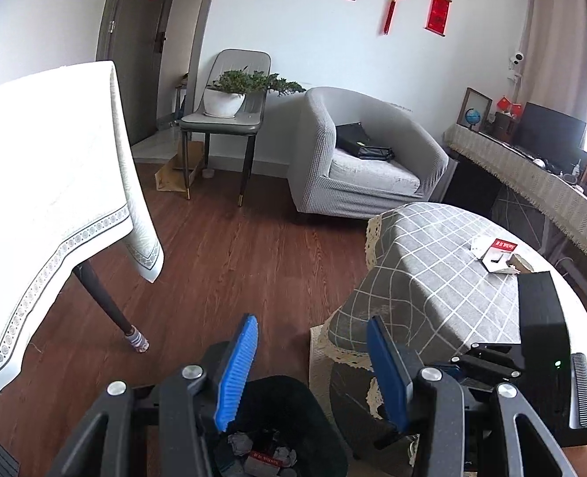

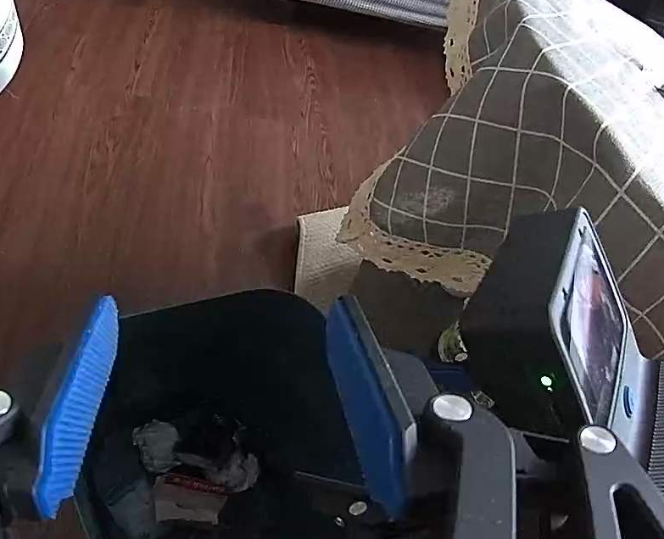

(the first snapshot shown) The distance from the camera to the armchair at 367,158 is 1.31 m.
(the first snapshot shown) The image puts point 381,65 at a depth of 1.39 m.
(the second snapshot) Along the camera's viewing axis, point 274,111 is 0.99 m out.
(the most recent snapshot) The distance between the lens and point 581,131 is 0.28 m.
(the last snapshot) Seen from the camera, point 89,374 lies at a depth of 0.10 m.
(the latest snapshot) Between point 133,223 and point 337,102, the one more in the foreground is point 133,223.
